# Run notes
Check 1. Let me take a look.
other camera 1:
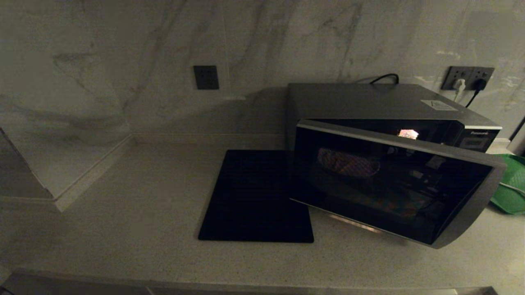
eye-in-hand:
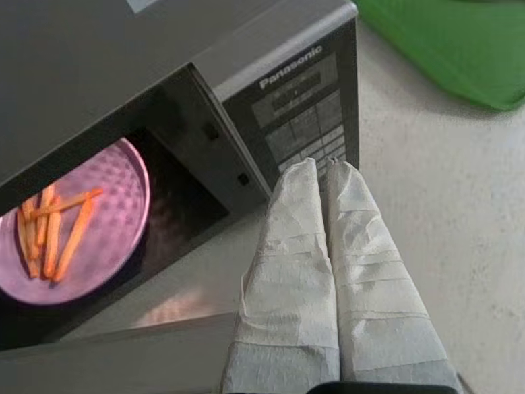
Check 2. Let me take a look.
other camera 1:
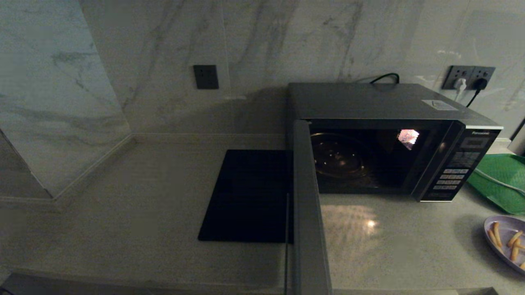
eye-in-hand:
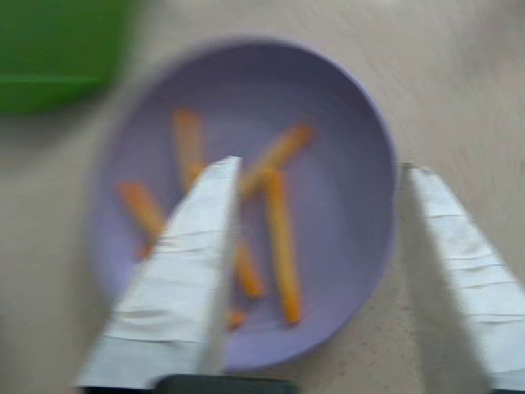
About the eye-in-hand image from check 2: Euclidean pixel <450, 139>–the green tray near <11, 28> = 32 cm
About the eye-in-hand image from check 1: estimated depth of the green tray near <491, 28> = 47 cm
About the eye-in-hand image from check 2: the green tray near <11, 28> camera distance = 32 cm
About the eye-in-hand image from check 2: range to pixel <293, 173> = 28 cm
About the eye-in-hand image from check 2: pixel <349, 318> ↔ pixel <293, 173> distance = 10 cm
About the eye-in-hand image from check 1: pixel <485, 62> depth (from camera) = 46 cm
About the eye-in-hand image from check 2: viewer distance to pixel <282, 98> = 28 cm
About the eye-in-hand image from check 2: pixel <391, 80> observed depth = 26 cm
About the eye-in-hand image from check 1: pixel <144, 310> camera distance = 48 cm
